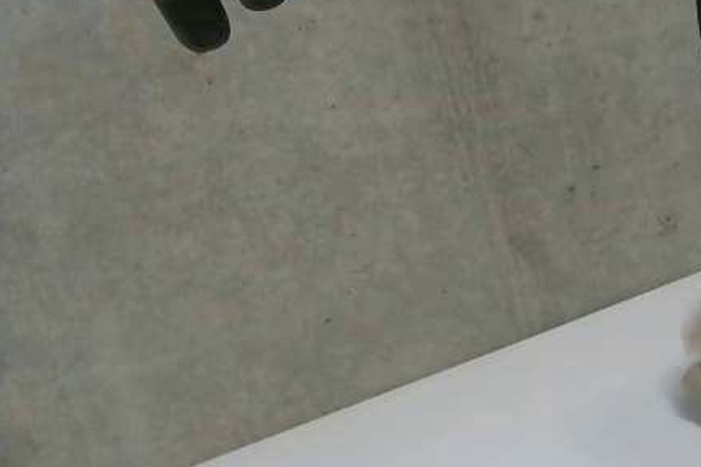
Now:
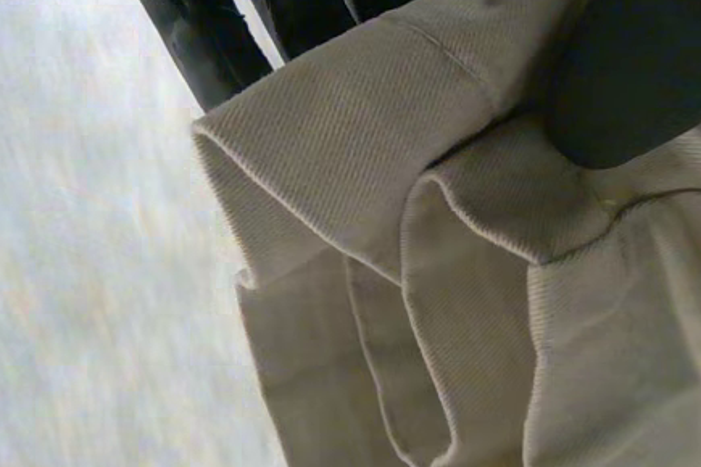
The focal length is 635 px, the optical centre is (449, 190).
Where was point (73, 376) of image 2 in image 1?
[170, 118]
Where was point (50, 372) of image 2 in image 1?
[150, 110]
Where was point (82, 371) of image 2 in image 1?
[179, 116]
